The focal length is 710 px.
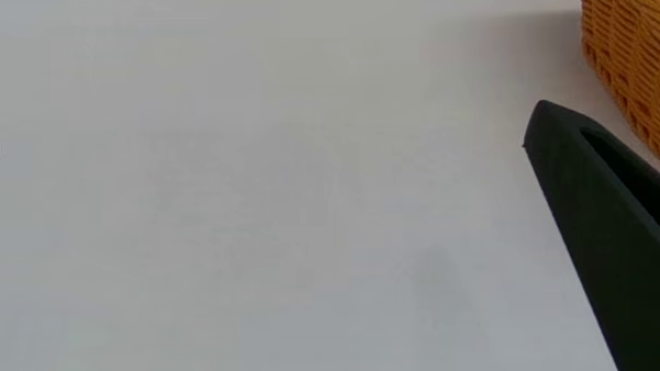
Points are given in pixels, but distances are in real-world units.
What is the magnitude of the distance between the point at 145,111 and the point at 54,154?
0.187 feet

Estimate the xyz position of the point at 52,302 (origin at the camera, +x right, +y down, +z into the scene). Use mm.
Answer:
(-123, 52, 302)

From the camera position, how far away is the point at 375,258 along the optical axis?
338mm

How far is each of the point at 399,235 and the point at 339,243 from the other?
2.9 cm

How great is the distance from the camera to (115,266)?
12.55 inches

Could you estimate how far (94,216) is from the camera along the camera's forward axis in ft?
1.102

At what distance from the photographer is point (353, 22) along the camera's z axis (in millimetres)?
461

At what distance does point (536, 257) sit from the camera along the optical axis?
0.349 metres

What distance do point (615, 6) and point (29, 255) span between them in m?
0.319

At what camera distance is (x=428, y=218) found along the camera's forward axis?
0.357m

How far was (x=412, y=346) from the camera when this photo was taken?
0.309 m

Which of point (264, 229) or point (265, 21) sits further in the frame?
point (265, 21)

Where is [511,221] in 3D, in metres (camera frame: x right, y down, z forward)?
(0.086, 0.017, 0.362)

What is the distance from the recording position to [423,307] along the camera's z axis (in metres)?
0.322

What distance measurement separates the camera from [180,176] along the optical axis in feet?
1.178

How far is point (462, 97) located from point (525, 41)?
0.074 m

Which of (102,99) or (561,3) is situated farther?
(561,3)

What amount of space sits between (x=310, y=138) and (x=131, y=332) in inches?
5.70

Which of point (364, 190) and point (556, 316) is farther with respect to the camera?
point (364, 190)

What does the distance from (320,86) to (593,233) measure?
12.35 inches

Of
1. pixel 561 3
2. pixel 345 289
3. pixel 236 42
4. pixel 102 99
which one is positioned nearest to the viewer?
pixel 345 289

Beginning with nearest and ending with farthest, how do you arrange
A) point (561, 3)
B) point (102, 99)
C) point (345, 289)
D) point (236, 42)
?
point (345, 289) → point (102, 99) → point (236, 42) → point (561, 3)

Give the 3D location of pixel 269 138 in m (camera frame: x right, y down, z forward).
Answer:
(-0.033, -0.025, 0.382)
